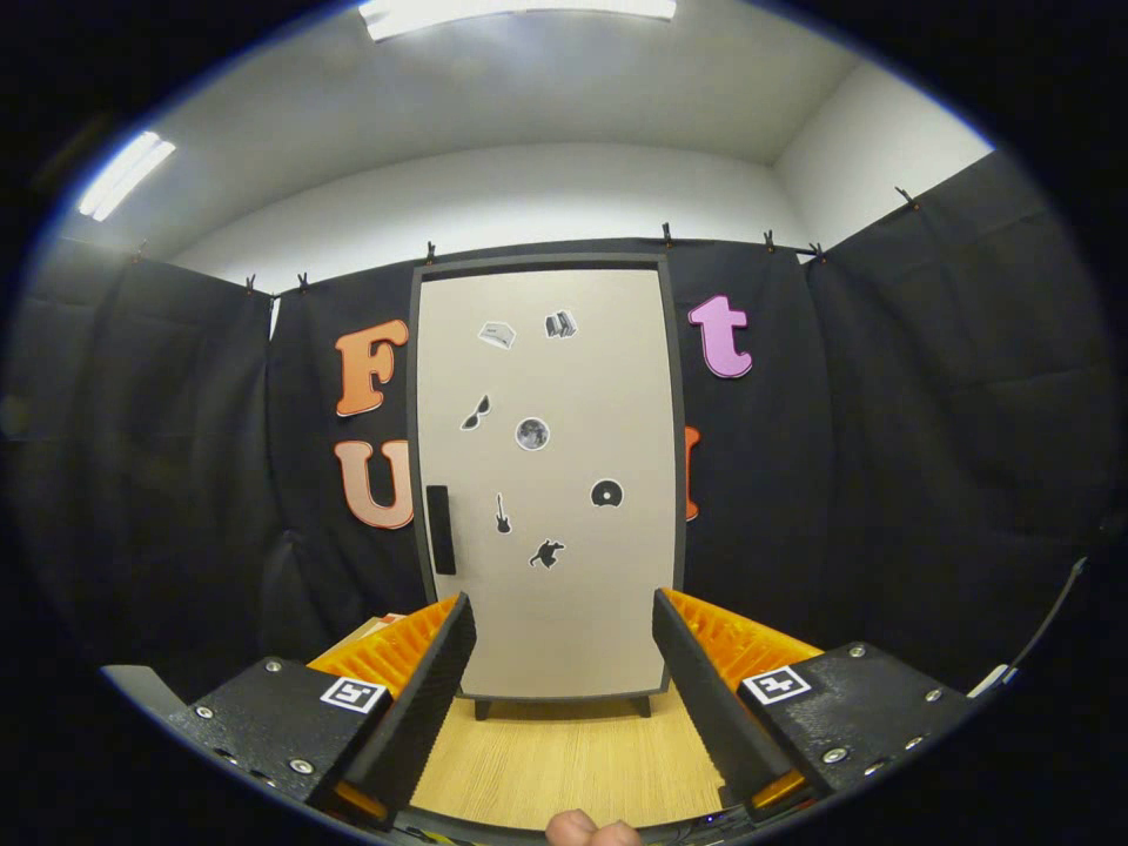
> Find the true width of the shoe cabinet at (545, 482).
36.2 centimetres.
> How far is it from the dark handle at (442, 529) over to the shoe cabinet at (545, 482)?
15.2 centimetres.
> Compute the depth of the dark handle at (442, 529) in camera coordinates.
46.9 centimetres.
